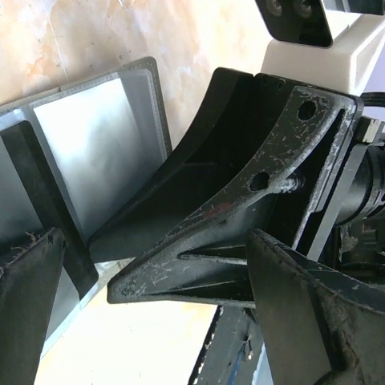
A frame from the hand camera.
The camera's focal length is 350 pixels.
Give me the depth of the card holder located at (106, 136).
Answer:
approx. 0.176 metres
How far do you reckon the card holder located at (106, 136) is from pixel (128, 326)?
Answer:
approx. 0.113 metres
Kindly provide the distance between pixel (65, 224) and pixel (280, 73).
Answer:
approx. 0.132 metres
